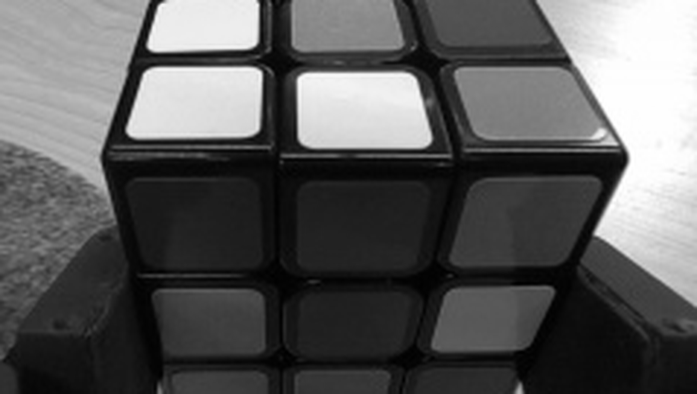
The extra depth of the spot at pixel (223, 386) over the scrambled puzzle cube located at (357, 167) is 2.2 centimetres.
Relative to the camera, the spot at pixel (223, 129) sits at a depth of 6.8 centimetres.
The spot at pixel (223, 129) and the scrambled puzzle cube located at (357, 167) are 1.5 centimetres apart.
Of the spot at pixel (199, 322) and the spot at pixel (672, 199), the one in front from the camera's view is the spot at pixel (199, 322).
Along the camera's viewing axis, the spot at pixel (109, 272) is 7.4 centimetres out.
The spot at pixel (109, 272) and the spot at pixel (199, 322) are 1.4 centimetres apart.
